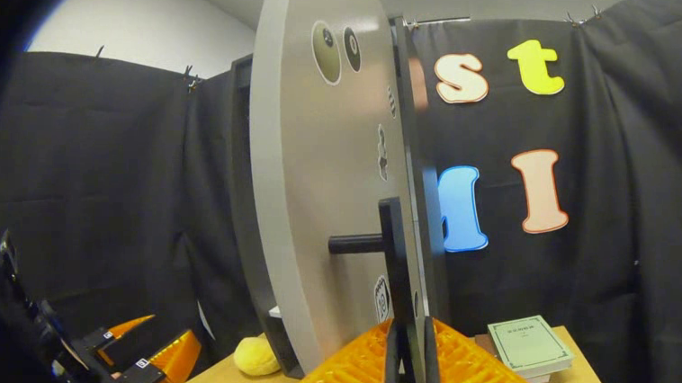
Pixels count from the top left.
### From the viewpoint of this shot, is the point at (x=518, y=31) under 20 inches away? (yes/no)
No

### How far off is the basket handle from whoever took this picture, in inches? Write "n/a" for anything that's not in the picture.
n/a

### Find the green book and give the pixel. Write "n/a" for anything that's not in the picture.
(x=530, y=346)

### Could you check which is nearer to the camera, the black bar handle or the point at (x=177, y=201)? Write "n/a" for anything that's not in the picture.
The black bar handle

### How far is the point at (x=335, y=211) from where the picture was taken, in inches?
5.4 inches

